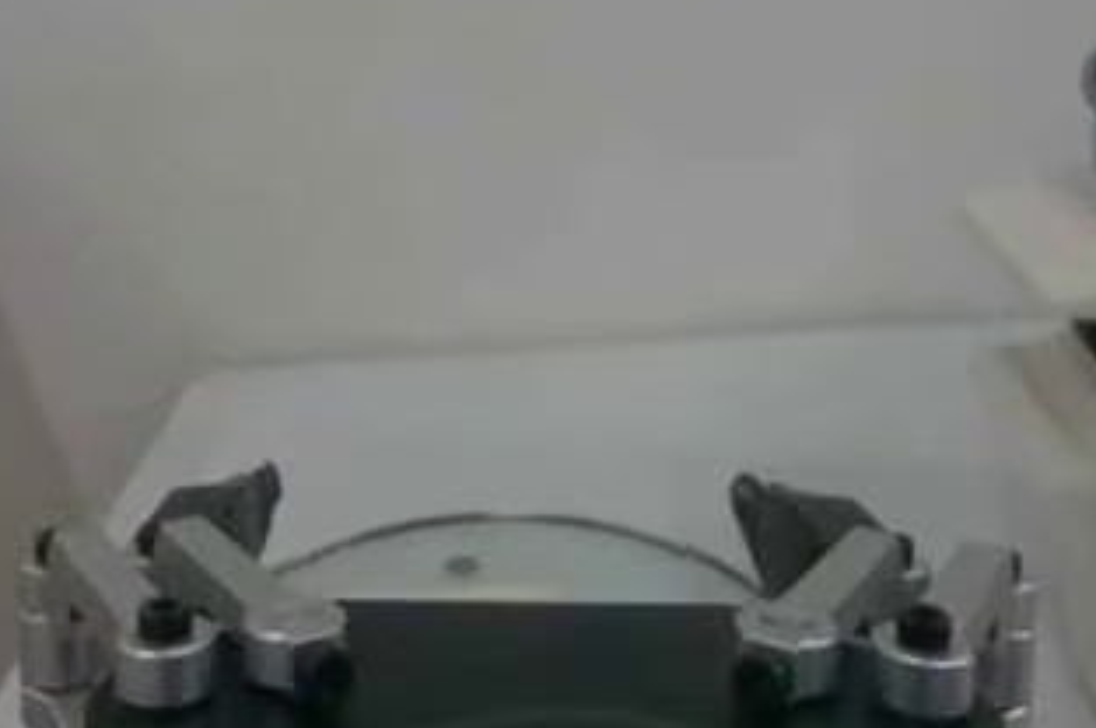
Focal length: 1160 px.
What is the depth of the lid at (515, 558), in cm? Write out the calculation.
True size ≈ 18.3 cm
Endpoints: (310, 555), (719, 561)
Size in pixels = sqrt((719 - 310)^2 + (561 - 555)^2) = 409 px
Depth = focal length * true size / size in pixels = 1160 * 18.3 / 409 = 51.9 cm
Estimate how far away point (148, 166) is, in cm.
69.7
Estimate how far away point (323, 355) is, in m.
0.72
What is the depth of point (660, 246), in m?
0.67
